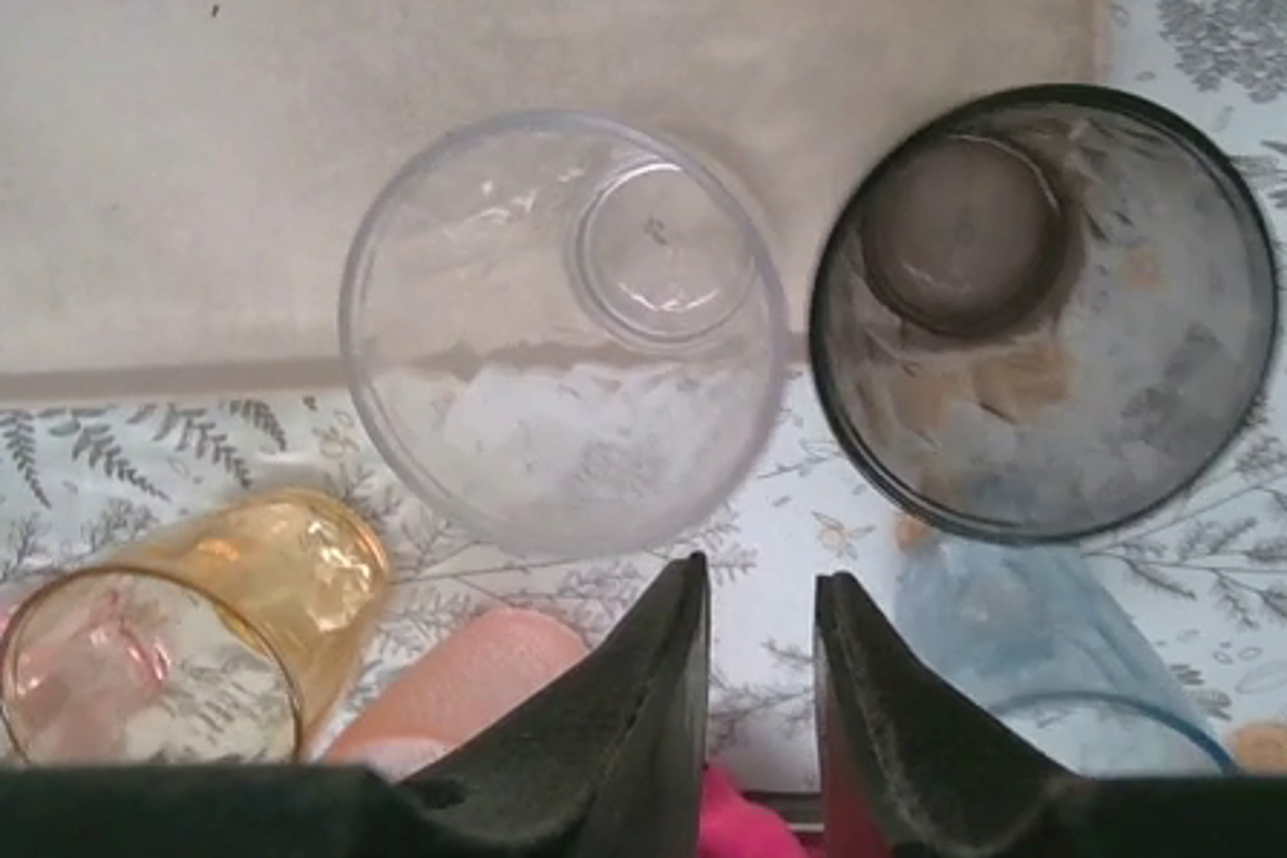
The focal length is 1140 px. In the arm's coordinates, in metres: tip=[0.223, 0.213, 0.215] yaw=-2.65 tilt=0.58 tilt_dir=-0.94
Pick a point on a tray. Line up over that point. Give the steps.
Tray: pixel (171, 4)
Spot straight below the gripper: (831, 318)
Offset right in the picture ≈ -0.193 m
Offset up in the picture ≈ 0.089 m
Picture right, in the arm's axes = (cos(yaw), sin(yaw)) = (cos(-2.65), sin(-2.65)) = (-0.882, -0.472)
Picture up, in the arm's axes = (-sin(yaw), cos(yaw)) = (0.472, -0.882)
Move = offset right × picture right + offset up × picture up = -0.193 × (-0.882, -0.472) + 0.089 × (0.472, -0.882) = (0.212, 0.013) m
Goal = tip + move = (0.223, 0.213) + (0.212, 0.013) = (0.435, 0.226) m
Length of the move = √(0.212² + 0.013²) = 0.212 m
Lined up before the move (within 0.02 m)? 0.212 ≥ 0.02, so no
